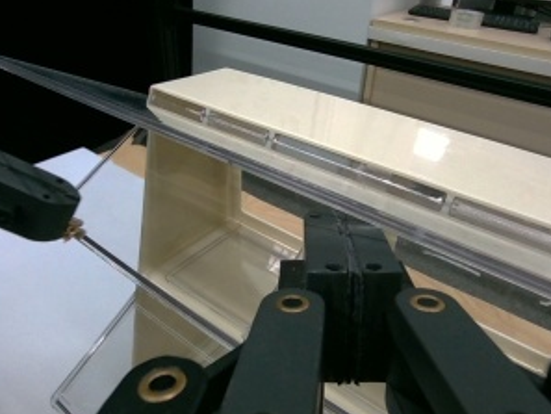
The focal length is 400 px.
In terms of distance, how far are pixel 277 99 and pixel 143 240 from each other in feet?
0.416

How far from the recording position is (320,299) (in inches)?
2.81

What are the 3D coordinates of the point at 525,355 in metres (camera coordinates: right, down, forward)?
(0.146, 0.087, 0.224)

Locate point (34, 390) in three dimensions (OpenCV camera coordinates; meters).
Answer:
(-0.202, 0.155, 0.349)

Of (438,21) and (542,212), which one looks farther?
(438,21)

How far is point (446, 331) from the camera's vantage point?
0.061 m

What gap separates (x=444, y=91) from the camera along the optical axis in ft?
4.204

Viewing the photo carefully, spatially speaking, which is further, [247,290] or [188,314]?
[247,290]

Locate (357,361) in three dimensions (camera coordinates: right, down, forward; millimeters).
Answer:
(17, 31, 81)

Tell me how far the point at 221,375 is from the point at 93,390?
0.241m

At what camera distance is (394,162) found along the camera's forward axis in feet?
0.555

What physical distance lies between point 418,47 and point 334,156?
1292 mm

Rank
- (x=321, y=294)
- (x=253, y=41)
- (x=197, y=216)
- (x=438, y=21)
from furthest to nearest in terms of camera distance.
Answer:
1. (x=253, y=41)
2. (x=438, y=21)
3. (x=197, y=216)
4. (x=321, y=294)

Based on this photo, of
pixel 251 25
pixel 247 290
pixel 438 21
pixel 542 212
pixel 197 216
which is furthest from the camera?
pixel 438 21

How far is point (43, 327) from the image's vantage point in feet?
1.324

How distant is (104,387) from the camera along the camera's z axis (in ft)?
0.861

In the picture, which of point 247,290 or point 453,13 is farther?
point 453,13

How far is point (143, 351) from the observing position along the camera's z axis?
0.271 m

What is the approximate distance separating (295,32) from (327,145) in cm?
108.6

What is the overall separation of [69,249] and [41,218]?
365 millimetres

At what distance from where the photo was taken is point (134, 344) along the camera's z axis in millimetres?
274

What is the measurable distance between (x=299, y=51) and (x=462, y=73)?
0.765 meters

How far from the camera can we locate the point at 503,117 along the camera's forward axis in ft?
3.951
